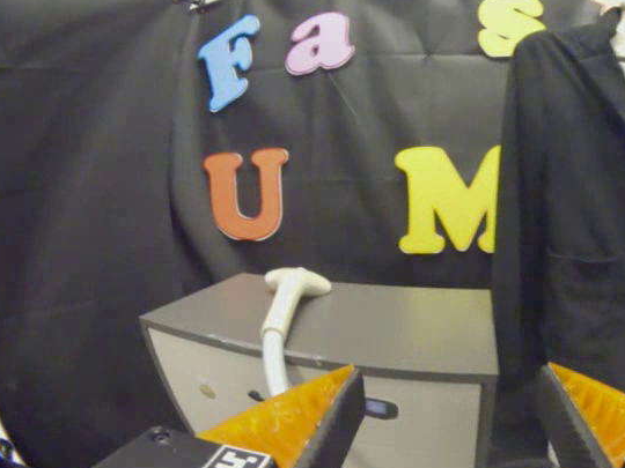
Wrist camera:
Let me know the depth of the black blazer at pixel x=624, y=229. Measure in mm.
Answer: 318
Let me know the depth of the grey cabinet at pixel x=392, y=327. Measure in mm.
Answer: 493
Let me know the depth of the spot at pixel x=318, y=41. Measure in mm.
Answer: 945
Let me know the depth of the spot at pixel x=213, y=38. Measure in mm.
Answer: 1133
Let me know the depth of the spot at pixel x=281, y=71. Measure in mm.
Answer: 1011
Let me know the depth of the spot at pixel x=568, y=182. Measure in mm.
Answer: 351
